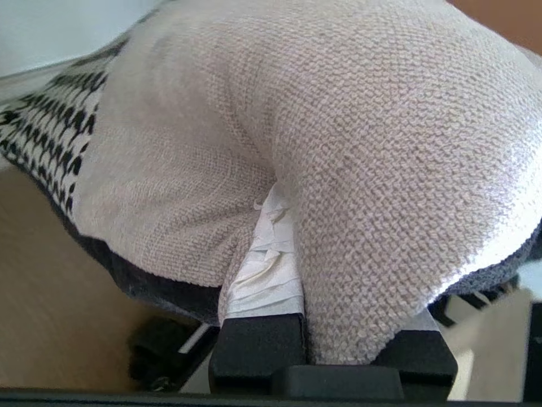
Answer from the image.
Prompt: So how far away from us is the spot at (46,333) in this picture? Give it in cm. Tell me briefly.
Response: Around 56.0 cm.

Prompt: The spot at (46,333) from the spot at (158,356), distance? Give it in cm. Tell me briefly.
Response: roughly 17.2 cm

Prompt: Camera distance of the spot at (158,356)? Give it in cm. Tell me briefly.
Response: Roughly 56.9 cm.

